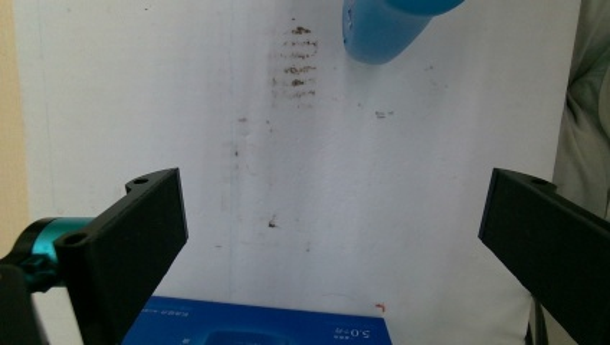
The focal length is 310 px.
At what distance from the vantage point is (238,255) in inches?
12.05

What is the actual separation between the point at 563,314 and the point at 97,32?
365 millimetres

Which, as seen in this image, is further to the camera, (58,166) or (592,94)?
(592,94)

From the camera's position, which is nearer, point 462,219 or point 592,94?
point 462,219

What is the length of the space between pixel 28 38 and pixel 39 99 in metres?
0.06

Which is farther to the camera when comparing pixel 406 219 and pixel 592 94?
pixel 592 94

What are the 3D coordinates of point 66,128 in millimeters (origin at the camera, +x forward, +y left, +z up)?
(296, 228, 42)

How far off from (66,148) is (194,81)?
0.468 ft

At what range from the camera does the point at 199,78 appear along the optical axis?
0.936 feet

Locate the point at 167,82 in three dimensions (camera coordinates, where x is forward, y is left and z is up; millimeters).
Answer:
(287, 127, 83)

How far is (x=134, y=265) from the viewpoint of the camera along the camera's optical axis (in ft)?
0.23

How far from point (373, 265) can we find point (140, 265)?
0.26 metres

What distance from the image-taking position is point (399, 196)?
0.29 meters

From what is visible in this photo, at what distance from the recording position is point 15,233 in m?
0.32

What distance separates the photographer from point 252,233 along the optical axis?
30.3cm

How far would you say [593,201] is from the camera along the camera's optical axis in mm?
388

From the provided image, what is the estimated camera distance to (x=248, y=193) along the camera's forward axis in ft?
0.98

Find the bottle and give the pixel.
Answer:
(389, 25)
